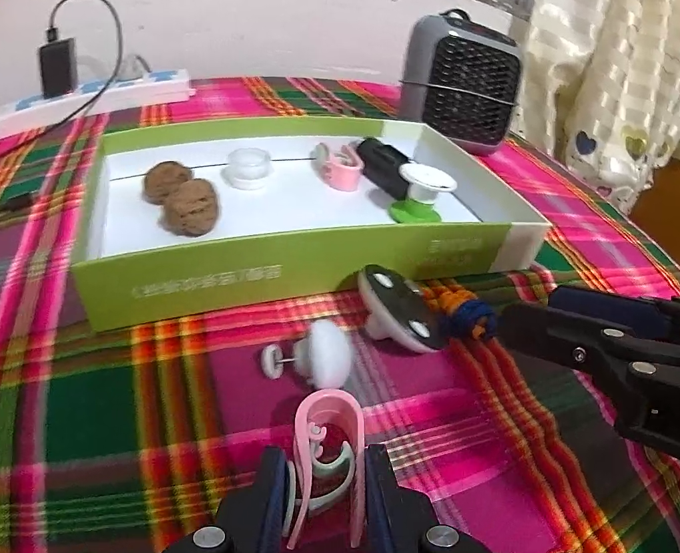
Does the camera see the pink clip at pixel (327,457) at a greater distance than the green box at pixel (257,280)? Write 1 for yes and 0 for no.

0

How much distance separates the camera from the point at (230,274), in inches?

I'd estimate 6.1 in.

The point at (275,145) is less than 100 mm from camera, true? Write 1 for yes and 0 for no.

0

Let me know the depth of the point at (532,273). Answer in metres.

About 0.234 m from the camera.

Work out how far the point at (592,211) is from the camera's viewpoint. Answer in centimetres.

Looks like 36.8 cm.

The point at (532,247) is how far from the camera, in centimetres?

It's 22.4 cm away.

